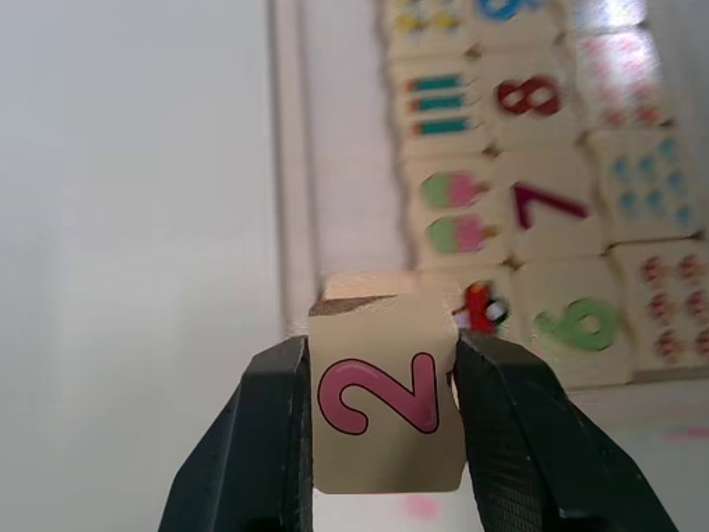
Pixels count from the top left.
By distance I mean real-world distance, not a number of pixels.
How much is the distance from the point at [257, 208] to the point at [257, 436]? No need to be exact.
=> 11 cm
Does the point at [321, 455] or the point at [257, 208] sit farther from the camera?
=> the point at [257, 208]
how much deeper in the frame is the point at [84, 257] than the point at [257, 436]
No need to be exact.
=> 10 cm
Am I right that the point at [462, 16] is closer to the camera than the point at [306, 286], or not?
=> no
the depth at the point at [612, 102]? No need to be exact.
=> 18 cm
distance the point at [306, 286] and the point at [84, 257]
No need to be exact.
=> 7 cm
